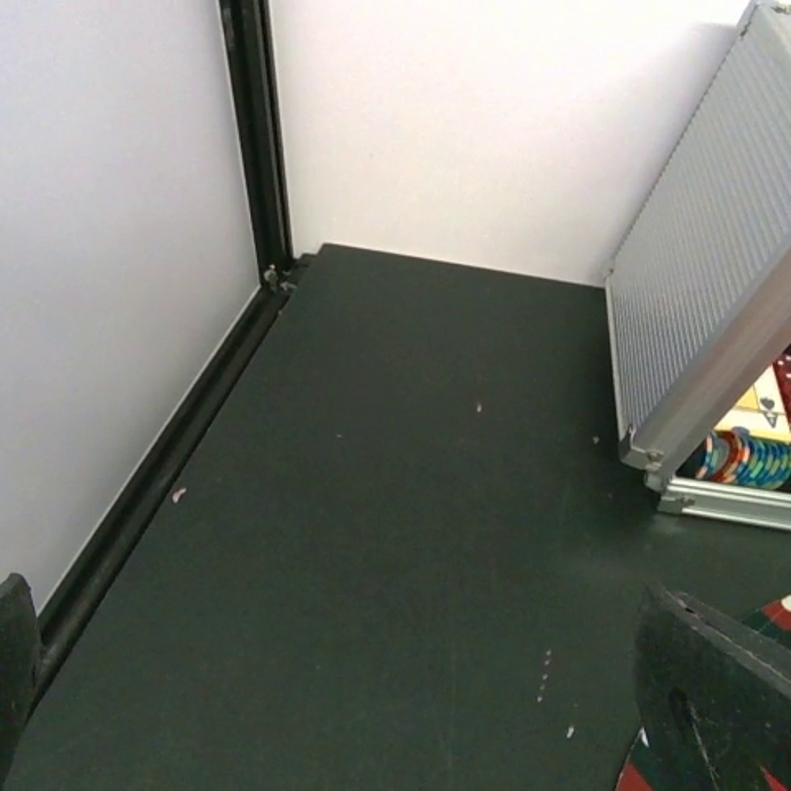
the 3d offset from hand to the case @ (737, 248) in hand frame
In cm, please. -> 19.9 centimetres right, 0.1 centimetres up and 25.4 centimetres forward
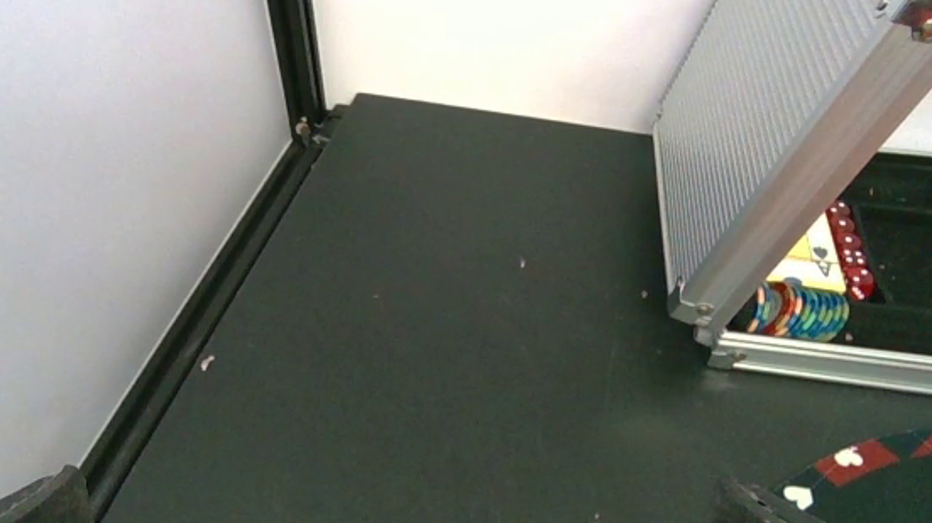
the 3d offset from hand to the case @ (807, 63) in hand frame
In cm, please. -> 18.5 centimetres right, 3.4 centimetres up and 24.6 centimetres forward
